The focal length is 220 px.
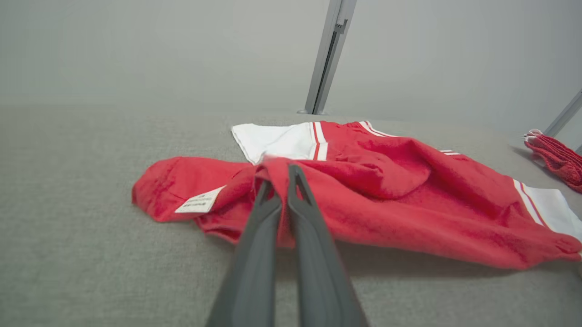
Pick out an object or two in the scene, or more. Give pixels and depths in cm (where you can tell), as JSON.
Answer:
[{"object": "red cloth", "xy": [363, 200]}, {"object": "white care label", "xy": [199, 201], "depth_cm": 16.7}]

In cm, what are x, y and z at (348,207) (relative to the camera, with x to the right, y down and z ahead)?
(3.4, 3.1, 13.4)

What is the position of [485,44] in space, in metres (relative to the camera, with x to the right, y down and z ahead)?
(0.600, -0.348, 0.661)

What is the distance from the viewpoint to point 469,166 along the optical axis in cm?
25.5

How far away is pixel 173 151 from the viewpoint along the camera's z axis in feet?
0.779

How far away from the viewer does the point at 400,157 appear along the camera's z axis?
25.7cm

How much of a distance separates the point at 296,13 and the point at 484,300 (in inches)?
23.87

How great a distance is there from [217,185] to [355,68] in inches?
23.17

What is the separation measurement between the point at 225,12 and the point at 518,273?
646 millimetres

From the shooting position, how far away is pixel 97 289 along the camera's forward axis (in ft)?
0.414

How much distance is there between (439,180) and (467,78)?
0.698 m

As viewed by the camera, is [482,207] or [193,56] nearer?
[482,207]

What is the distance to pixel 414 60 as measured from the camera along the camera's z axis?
660 mm

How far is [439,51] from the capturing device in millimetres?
654

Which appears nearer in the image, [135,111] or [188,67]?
[135,111]

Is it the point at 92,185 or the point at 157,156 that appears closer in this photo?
the point at 92,185

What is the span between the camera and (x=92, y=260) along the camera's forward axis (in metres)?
0.138

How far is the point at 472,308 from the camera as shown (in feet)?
0.511
